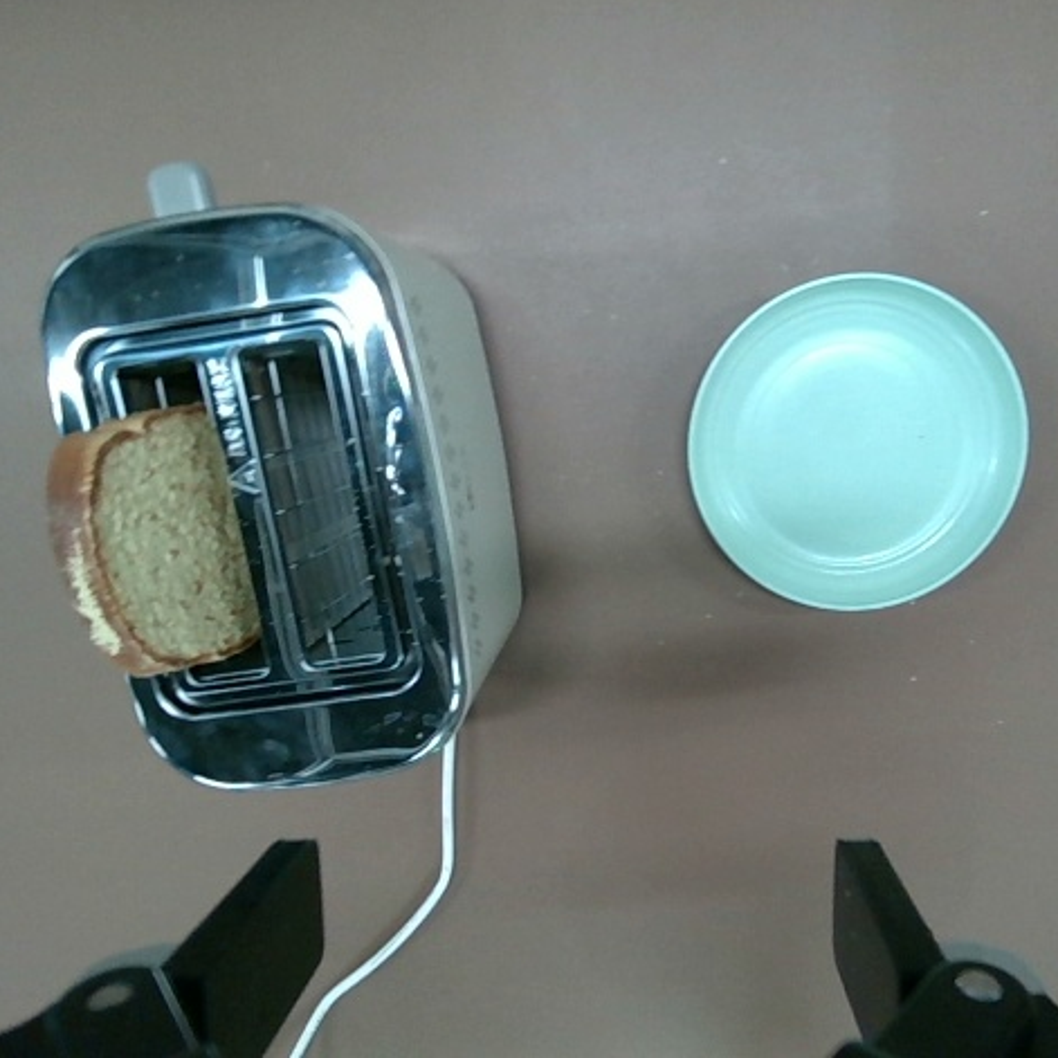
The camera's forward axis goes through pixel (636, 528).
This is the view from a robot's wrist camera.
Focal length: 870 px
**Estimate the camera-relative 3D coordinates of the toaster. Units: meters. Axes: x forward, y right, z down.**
(0.350, -0.125, -0.074)

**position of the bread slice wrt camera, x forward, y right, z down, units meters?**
(0.340, -0.192, 0.005)

